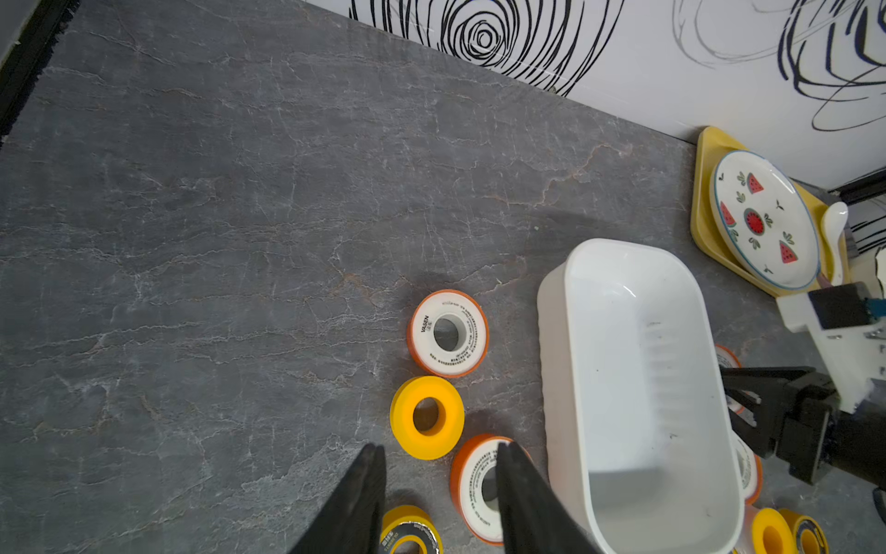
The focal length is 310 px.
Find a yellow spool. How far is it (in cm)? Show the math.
Pixel: (426, 445)
Opposite edges: (390, 417), (464, 417)
Span in the image = 464 - 390 = 74 px
Actual span ~ 5.9 cm
Depth = focal length * actual span / span in the image = 310 * 5.9 / 74 = 24.7 cm
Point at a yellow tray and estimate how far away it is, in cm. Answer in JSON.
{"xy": [715, 143], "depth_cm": 47.7}
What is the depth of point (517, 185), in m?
0.362
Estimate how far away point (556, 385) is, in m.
0.268
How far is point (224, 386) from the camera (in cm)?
23.3
